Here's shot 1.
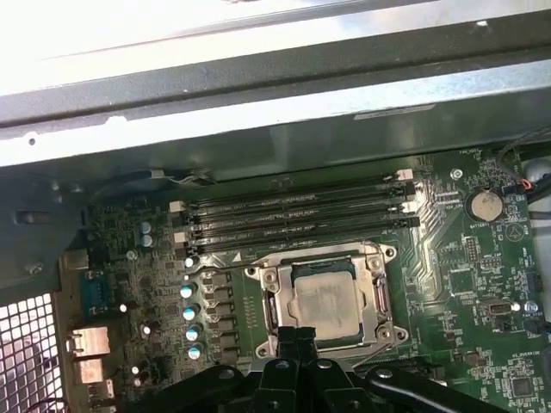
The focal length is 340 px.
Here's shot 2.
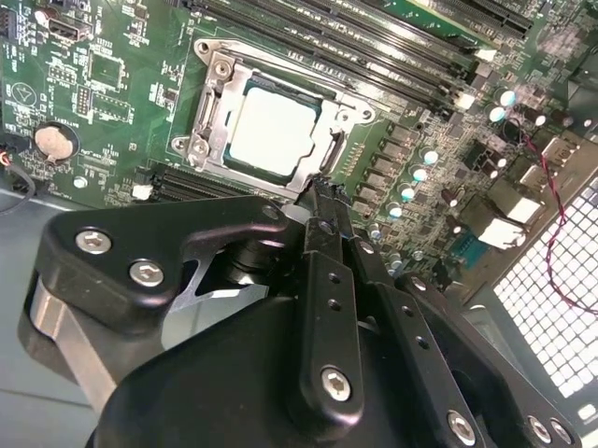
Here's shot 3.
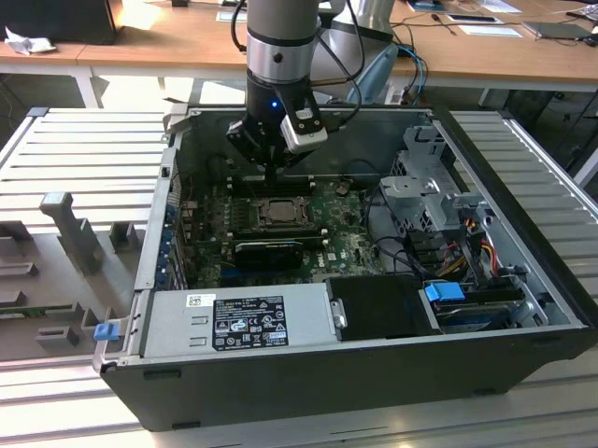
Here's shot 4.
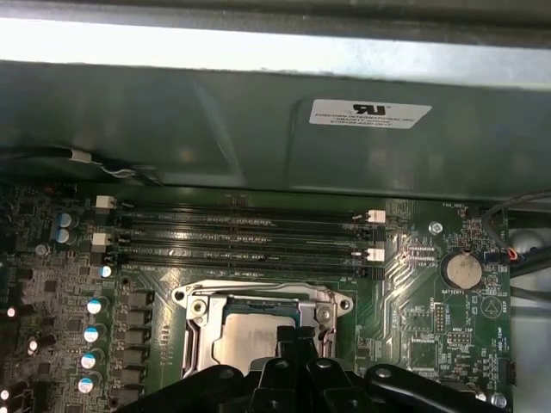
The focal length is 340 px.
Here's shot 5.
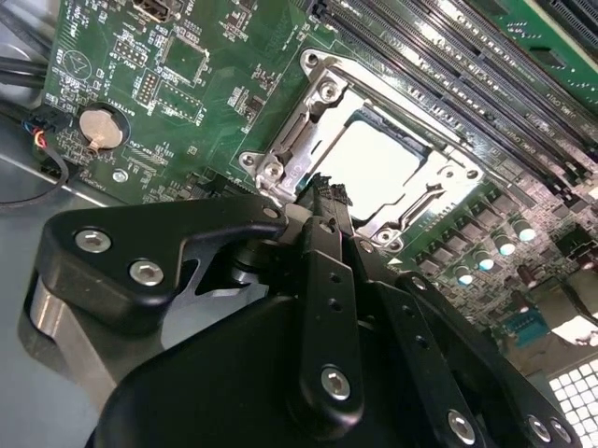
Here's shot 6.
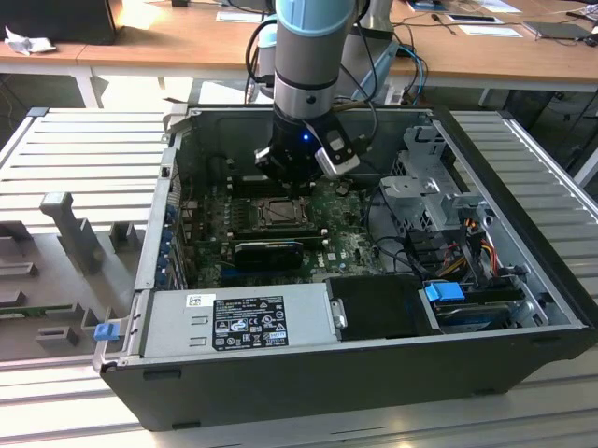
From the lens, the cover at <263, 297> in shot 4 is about 19.1 cm away.
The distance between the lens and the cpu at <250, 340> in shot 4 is 18.4 cm.
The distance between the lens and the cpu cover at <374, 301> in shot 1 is 22.3 cm.
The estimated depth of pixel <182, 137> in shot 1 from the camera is 8.7 cm.
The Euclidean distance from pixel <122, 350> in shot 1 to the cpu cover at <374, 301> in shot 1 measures 17.5 cm.
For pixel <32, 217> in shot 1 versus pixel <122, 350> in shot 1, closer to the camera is pixel <32, 217> in shot 1.
